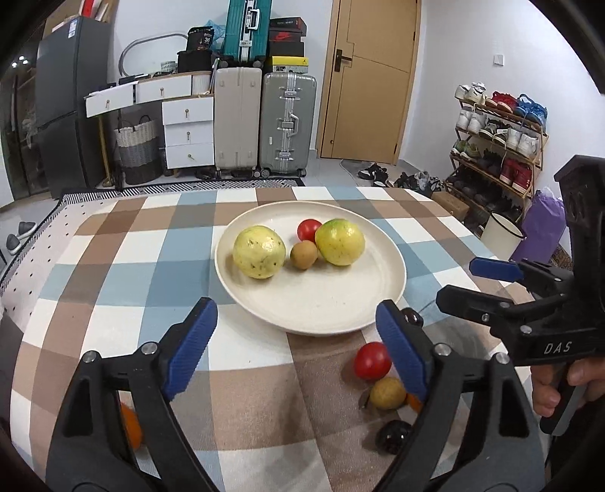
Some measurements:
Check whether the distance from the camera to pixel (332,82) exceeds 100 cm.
yes
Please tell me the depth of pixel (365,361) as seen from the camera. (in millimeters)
173 mm
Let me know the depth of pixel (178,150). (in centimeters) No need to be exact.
163 cm
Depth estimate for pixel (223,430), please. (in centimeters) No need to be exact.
13 cm
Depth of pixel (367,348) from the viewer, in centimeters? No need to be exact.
18 cm
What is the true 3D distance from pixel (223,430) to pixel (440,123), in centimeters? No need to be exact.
287 cm
